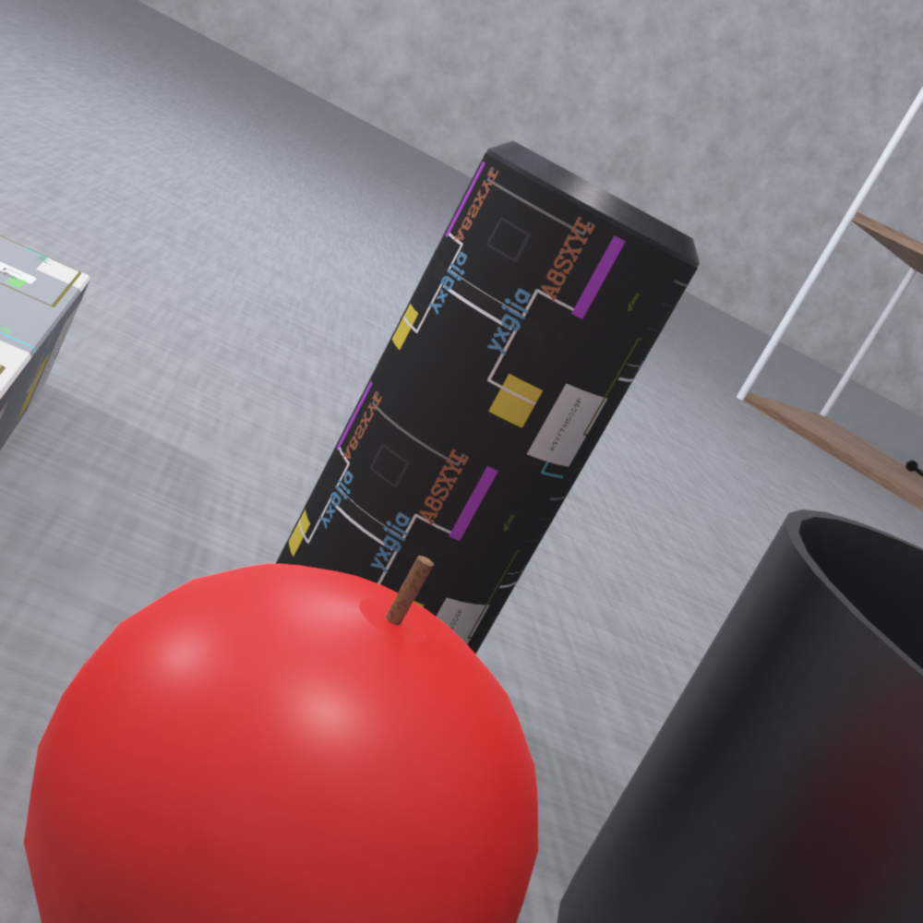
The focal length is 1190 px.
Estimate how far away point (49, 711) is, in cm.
22.9
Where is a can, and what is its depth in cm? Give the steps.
Position in the image: (494, 388)
Edges: (385, 347), (590, 454)
Apparent size = sqrt((590 - 385)**2 + (454 - 347)**2) = 231 px
Physical size ~ 5.1 cm
Distance = focal length * physical size / apparent size = 1190 * 5.1 / 231 = 26.3 cm
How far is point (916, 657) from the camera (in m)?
0.303
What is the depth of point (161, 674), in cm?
15.3
